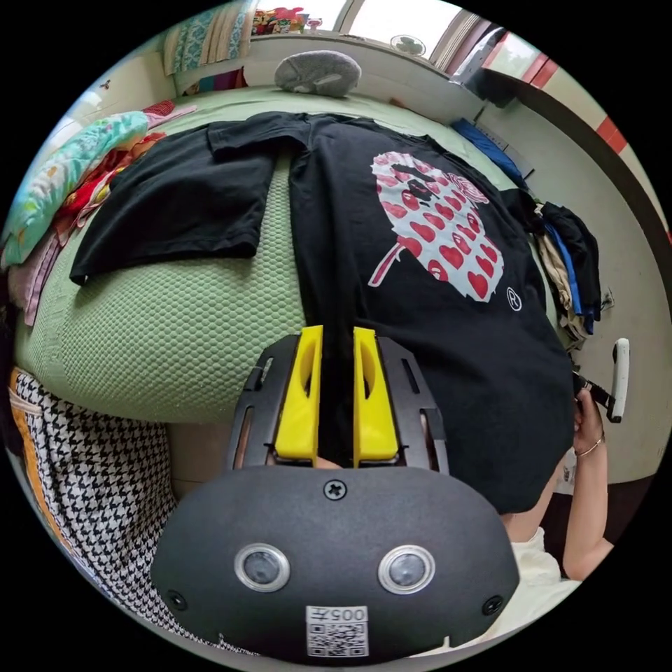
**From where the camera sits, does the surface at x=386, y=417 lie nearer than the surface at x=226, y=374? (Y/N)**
Y

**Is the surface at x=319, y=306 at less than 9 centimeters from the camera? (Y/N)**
N

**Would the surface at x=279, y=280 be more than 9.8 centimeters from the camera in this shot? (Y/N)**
Y

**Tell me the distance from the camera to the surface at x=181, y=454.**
48.4 centimeters from the camera.

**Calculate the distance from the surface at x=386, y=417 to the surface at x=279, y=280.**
The distance is about 17.1 centimeters.

